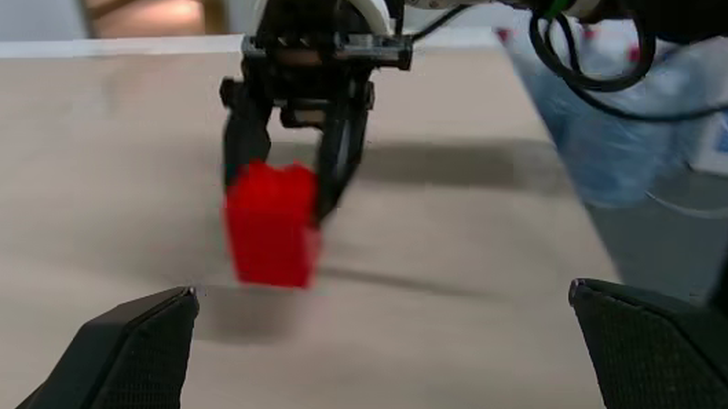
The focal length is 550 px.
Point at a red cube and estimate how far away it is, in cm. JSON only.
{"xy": [269, 205], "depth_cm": 20.7}
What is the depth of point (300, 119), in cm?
28.7
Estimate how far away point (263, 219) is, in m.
0.207
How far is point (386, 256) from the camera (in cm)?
27.4
